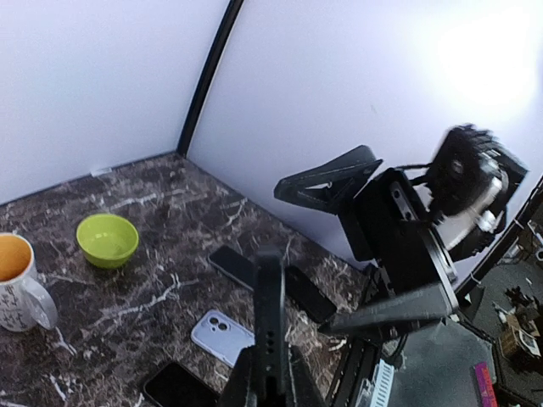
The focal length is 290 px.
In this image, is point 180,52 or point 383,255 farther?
point 180,52

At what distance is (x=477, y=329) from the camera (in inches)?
28.60

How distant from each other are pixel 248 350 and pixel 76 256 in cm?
49.3

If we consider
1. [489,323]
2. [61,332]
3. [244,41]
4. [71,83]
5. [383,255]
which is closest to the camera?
[383,255]

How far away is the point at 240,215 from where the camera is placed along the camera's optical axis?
770mm

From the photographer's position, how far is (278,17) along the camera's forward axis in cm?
71.6

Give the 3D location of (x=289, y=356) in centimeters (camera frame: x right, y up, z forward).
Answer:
(0.8, -4.7, 8.1)

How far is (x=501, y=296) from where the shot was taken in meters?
2.928

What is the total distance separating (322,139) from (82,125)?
62.0 cm

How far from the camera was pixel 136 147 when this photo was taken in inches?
30.79

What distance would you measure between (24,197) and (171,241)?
1.165 feet

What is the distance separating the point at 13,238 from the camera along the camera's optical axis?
0.942 feet

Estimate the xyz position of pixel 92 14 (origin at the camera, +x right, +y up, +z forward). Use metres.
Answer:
(-0.346, 0.382, 0.425)

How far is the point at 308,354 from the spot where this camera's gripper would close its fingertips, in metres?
0.450

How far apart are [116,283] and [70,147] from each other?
0.360 meters

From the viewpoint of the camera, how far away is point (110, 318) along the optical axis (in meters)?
0.385

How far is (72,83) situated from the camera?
0.486 metres

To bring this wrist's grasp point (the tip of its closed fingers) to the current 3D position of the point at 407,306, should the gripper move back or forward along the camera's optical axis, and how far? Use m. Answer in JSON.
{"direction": "forward", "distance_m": 0.056}

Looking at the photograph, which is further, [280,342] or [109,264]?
[109,264]

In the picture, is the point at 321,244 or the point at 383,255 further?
the point at 321,244

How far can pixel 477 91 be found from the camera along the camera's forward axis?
1.798 ft

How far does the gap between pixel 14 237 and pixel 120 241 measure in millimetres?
224

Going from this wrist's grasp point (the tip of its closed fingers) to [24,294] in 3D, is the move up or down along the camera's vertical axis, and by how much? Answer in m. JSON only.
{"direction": "down", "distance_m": 0.057}

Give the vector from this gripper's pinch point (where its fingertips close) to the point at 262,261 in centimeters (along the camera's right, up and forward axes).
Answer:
(-0.3, 3.9, -1.7)

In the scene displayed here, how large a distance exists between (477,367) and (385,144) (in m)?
0.671

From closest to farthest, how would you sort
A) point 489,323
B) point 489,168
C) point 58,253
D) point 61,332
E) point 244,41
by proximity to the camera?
point 489,168
point 61,332
point 58,253
point 244,41
point 489,323

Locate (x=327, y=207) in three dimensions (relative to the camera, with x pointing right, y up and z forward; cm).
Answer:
(5.1, -0.2, 23.0)
